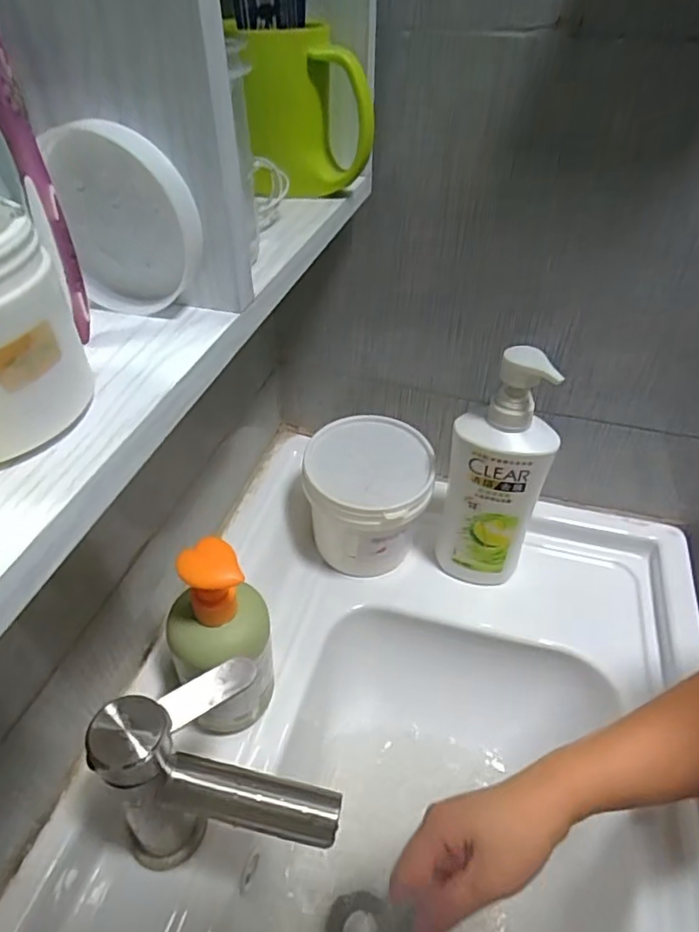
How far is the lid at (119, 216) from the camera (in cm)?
25.7
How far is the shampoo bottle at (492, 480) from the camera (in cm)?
51.9
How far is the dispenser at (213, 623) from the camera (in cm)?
41.1
